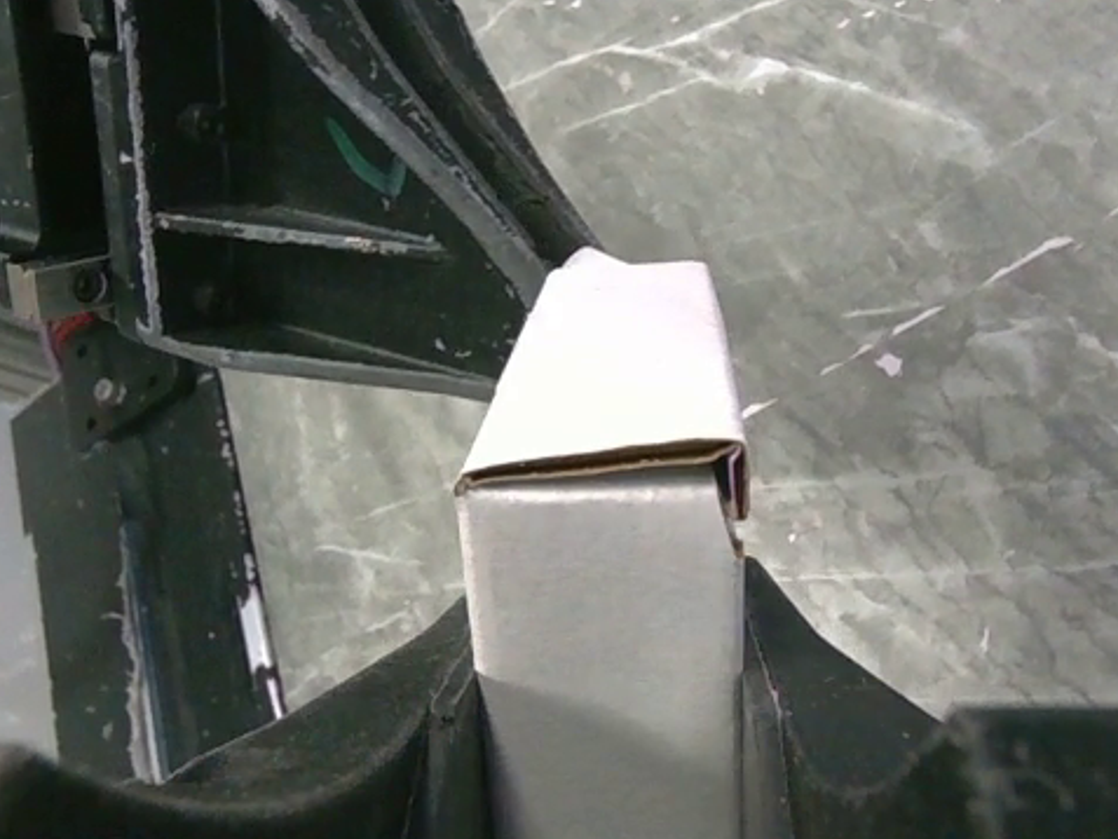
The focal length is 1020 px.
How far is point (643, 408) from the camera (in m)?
0.10
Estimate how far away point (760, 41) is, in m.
0.36
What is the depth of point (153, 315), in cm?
17.1
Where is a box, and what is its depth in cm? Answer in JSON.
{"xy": [603, 474], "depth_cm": 8.9}
